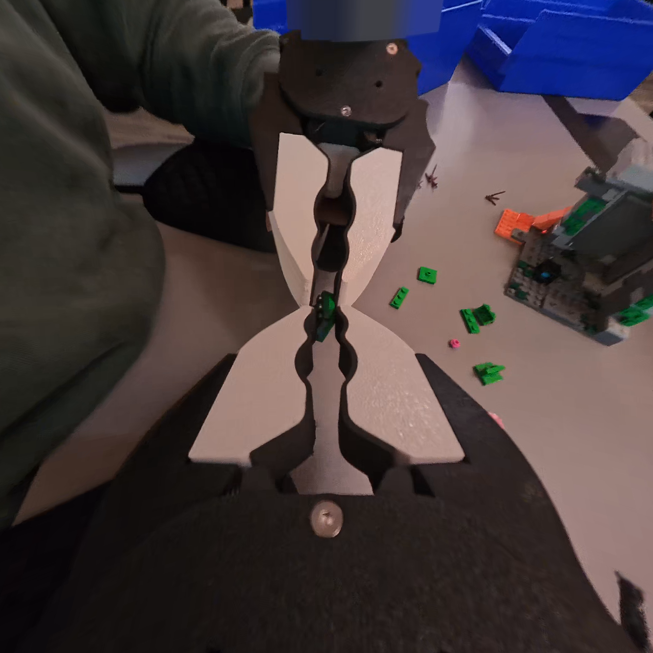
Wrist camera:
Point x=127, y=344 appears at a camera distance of 182 mm.
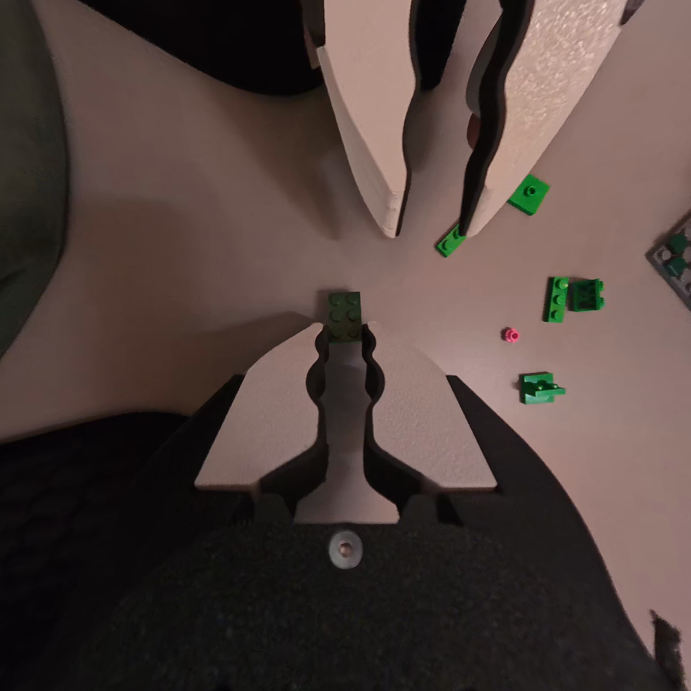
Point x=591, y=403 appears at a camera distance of 163 mm.
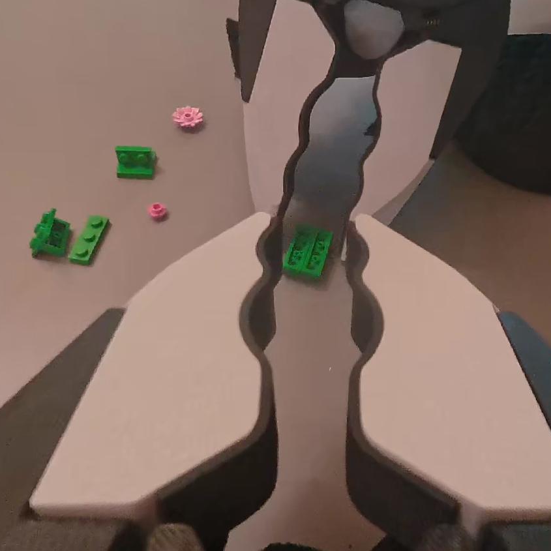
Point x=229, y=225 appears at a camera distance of 239 mm.
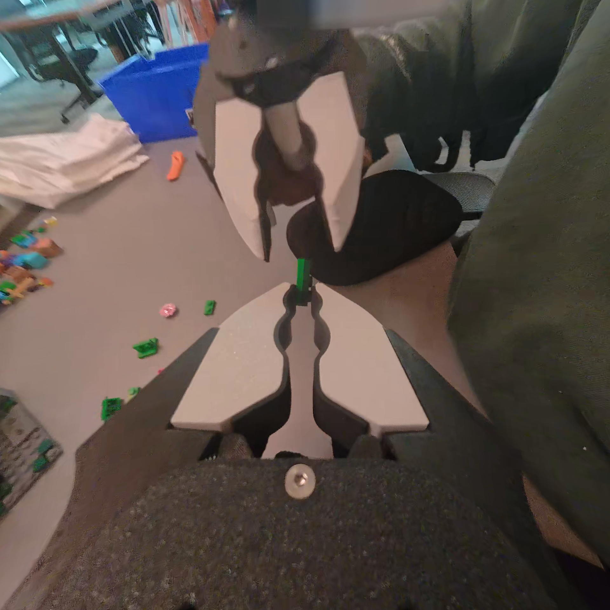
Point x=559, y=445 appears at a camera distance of 139 mm.
